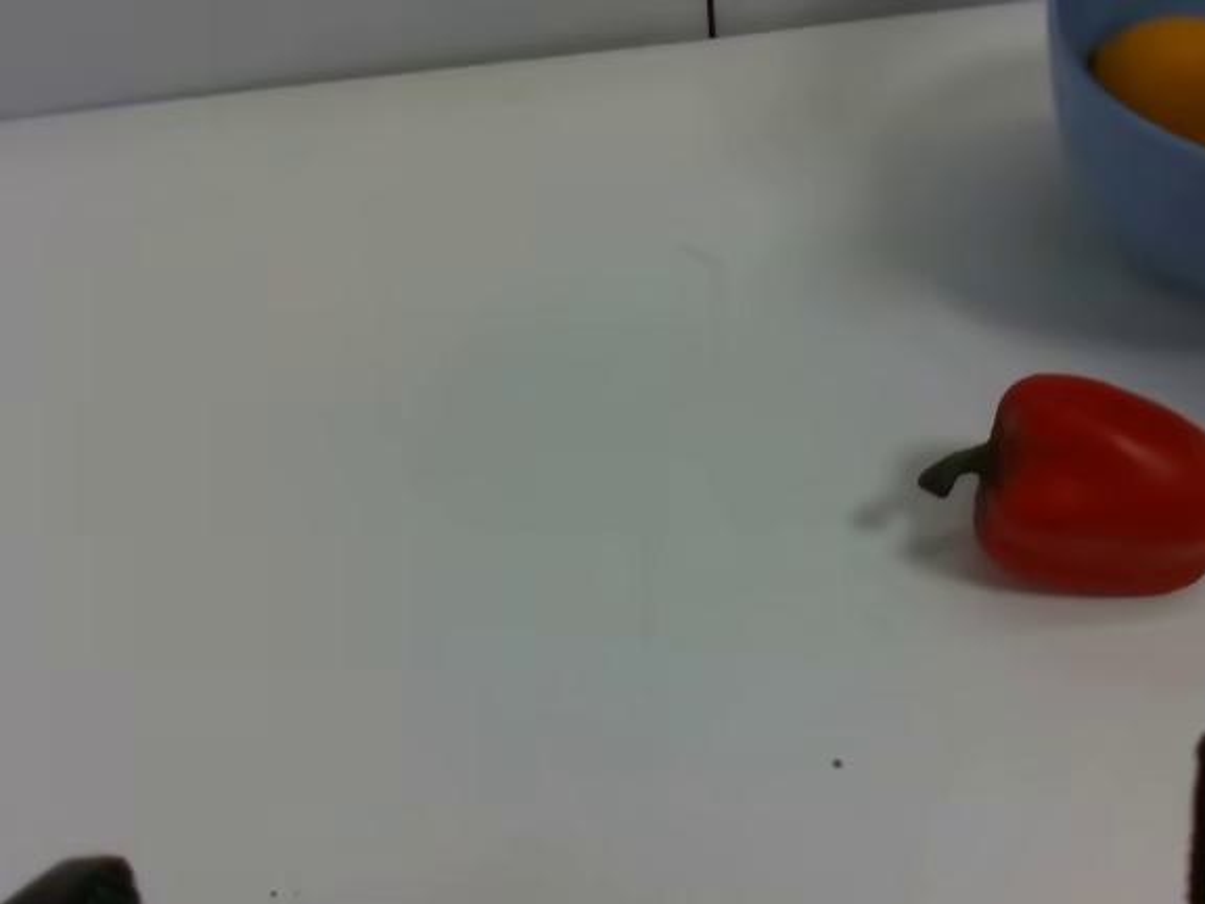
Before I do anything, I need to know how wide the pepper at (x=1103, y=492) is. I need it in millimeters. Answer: around 90 millimeters
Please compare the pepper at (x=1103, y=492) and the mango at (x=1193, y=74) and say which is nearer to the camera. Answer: the pepper
